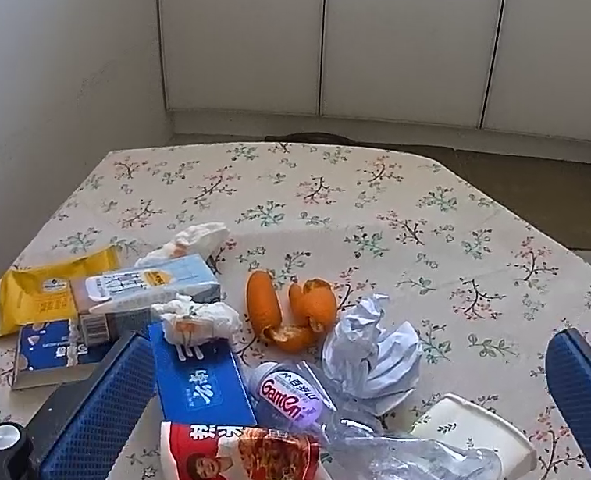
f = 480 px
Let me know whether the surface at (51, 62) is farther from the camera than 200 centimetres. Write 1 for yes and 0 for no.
0
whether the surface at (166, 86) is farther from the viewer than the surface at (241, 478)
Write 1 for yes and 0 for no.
1
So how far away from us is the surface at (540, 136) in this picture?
109.6 centimetres
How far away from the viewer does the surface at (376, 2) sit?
95.6 centimetres
